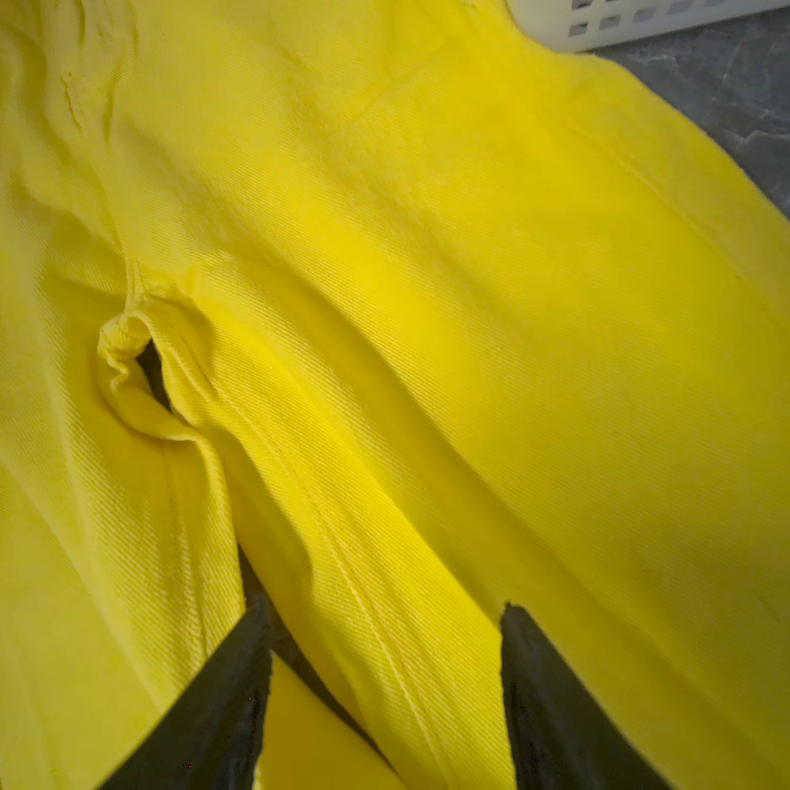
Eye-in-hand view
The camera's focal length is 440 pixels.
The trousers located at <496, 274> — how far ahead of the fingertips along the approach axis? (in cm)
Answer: 10.3
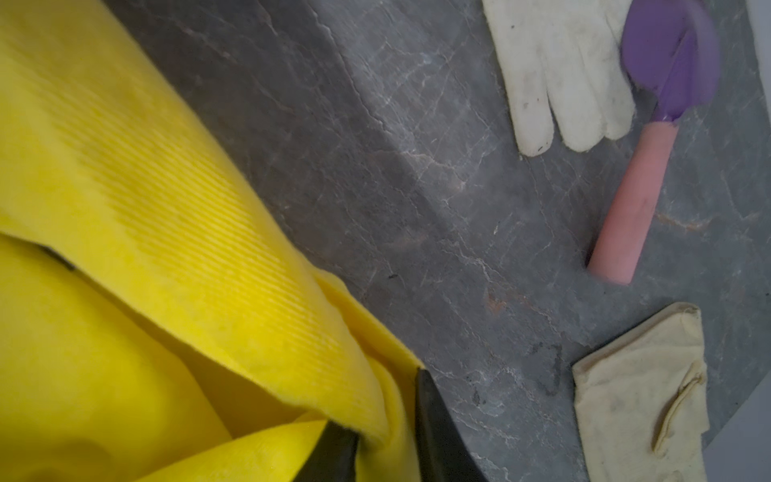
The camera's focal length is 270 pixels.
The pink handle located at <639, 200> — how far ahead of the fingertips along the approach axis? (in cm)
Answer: 10.8
